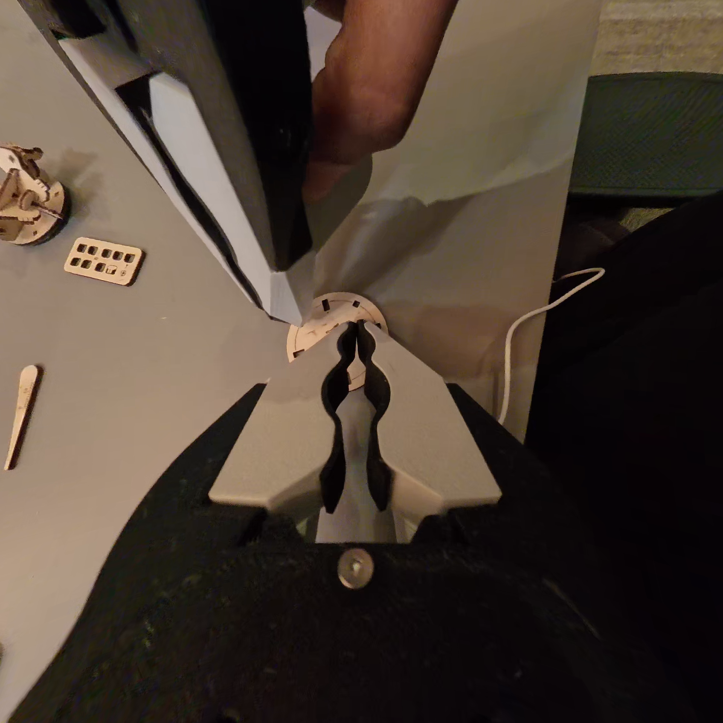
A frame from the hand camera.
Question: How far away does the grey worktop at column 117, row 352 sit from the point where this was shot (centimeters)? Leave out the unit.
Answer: 17.8

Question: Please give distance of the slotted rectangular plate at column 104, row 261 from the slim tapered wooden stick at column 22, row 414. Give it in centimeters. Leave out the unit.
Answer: 10.2

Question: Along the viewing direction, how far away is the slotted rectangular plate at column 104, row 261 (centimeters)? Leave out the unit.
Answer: 19.0

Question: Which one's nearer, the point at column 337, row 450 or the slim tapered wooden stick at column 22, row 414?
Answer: point at column 337, row 450

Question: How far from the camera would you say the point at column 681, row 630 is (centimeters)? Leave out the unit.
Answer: 9.5

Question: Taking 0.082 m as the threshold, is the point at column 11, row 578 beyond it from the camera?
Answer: Yes.

